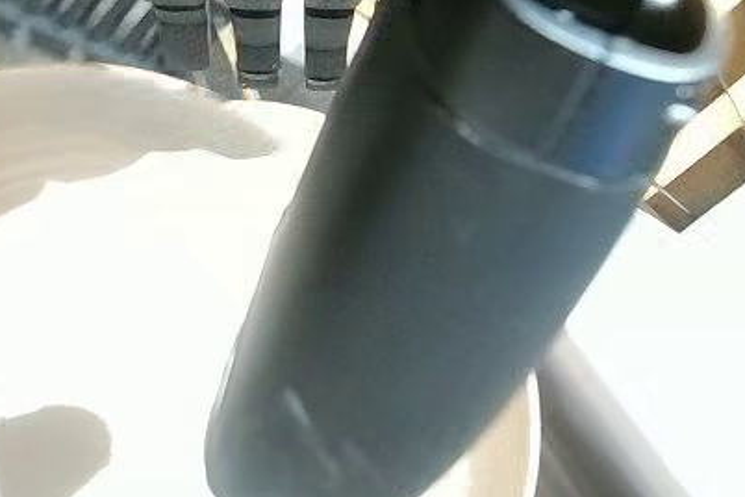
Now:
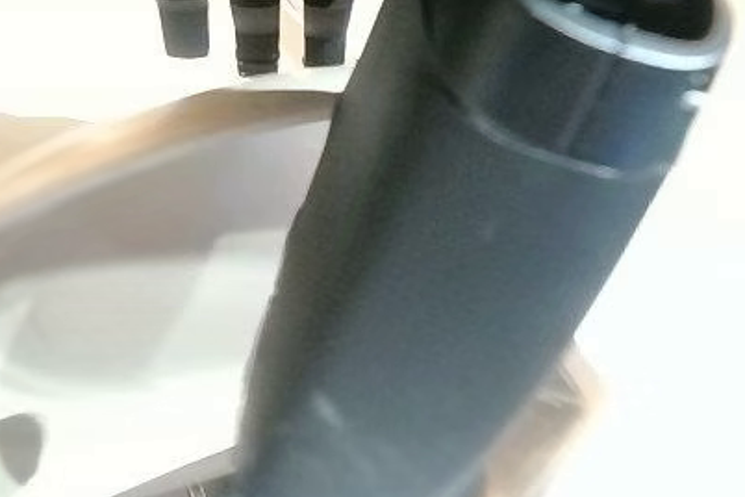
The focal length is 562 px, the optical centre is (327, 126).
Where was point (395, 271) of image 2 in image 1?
moved
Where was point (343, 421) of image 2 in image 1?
moved
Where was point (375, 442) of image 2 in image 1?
moved
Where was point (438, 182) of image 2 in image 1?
on the gripper
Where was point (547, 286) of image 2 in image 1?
on the gripper
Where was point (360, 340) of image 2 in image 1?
moved
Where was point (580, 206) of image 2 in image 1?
on the gripper
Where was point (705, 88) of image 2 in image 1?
on the gripper
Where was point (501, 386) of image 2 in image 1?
on the gripper
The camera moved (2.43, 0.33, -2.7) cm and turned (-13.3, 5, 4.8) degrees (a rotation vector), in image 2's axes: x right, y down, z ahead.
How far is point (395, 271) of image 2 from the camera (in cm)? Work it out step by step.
In image 1: it moved, so can't triangulate
Estimated depth ~ 6.2 cm
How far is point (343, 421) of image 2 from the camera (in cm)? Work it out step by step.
In image 1: it moved, so can't triangulate
Estimated depth ~ 7.3 cm
